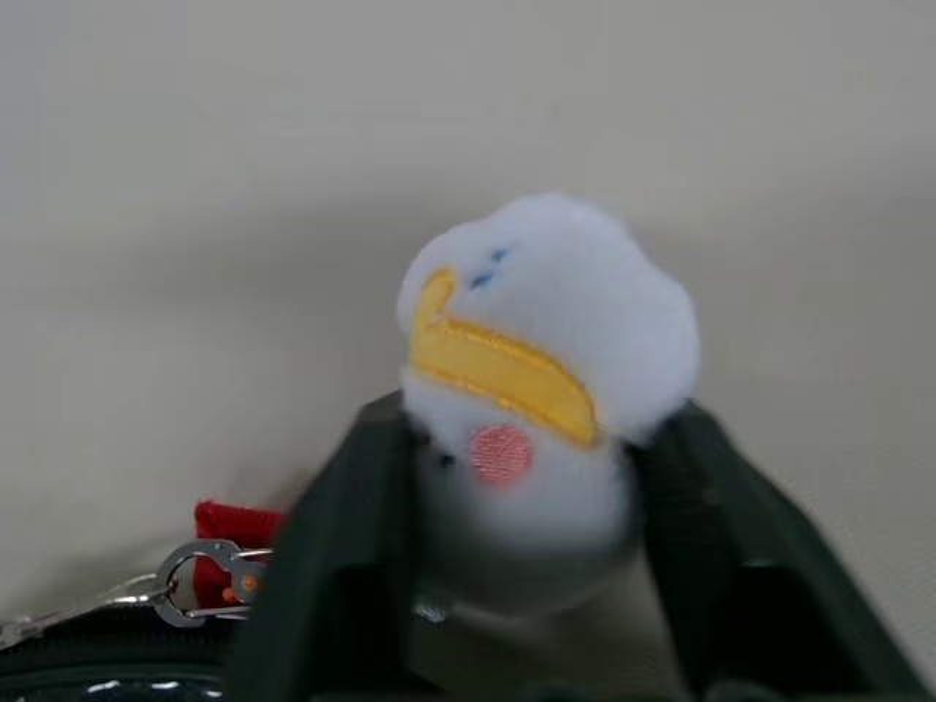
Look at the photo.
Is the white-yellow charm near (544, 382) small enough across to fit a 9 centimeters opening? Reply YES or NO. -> YES
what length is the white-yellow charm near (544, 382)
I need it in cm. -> 5.9 centimeters, roughly.
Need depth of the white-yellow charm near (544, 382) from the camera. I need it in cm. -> 7.3 centimeters, roughly.
